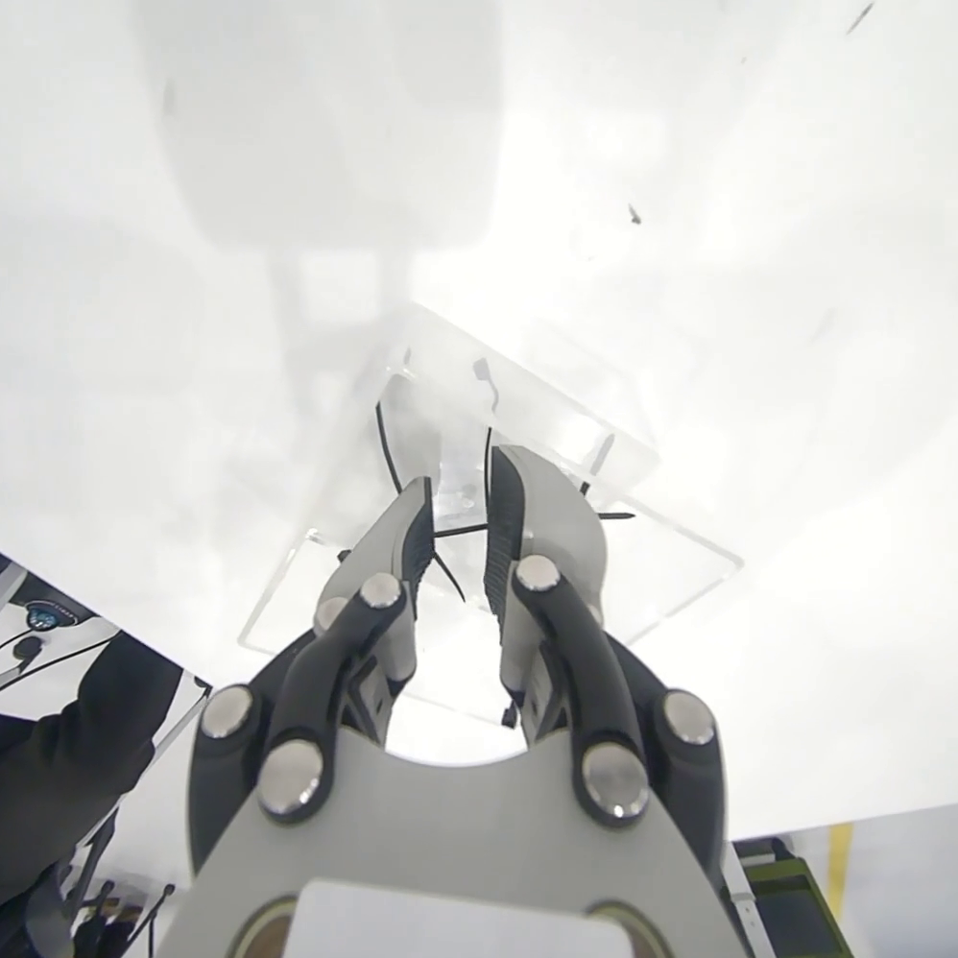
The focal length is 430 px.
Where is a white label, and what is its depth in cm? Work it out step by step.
Location: (360, 948)
Edge pixels: (286, 946), (631, 946)
Apparent span = 631 - 286 = 345 px
Actual span ≈ 3.5 cm
Depth = focal length × actual span / apparent span = 430 × 3.5 / 345 = 4.4 cm
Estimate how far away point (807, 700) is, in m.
0.21
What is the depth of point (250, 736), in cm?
6.6
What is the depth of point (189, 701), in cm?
132.4
